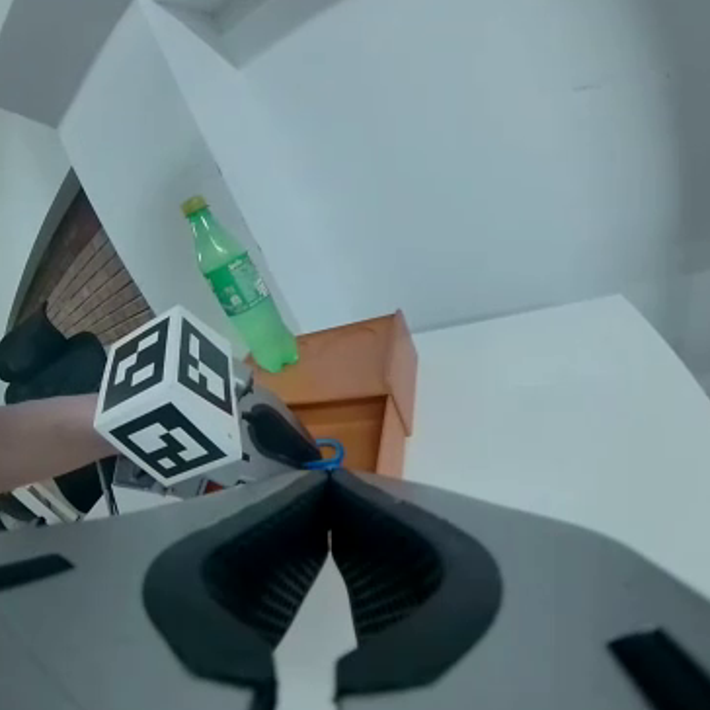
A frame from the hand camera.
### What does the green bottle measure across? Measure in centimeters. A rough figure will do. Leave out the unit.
6

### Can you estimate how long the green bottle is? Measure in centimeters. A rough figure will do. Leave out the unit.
24

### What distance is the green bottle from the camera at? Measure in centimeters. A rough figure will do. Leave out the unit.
33

